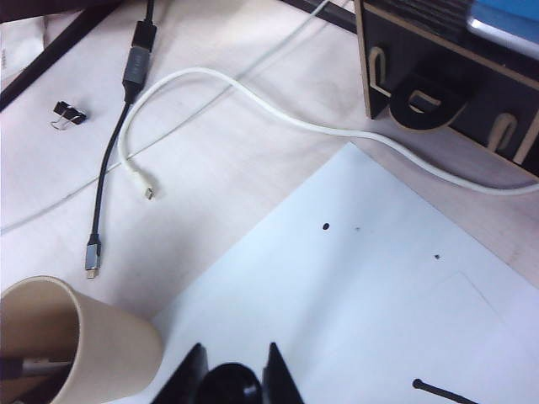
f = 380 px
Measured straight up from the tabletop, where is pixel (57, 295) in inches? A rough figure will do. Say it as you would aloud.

Three inches

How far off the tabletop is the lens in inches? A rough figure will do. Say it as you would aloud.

Ten inches

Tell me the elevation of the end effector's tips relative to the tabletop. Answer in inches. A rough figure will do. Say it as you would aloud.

Seven inches

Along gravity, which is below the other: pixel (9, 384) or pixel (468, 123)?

Pixel (468, 123)

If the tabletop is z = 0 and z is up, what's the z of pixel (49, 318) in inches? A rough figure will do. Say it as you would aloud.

Two inches

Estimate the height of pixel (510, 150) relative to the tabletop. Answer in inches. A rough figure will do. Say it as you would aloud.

Two inches

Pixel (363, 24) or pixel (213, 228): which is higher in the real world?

Pixel (363, 24)

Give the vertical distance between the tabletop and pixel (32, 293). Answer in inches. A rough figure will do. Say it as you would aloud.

Three inches

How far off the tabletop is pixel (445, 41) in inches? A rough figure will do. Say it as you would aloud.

Four inches

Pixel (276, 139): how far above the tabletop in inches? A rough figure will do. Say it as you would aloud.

Zero inches

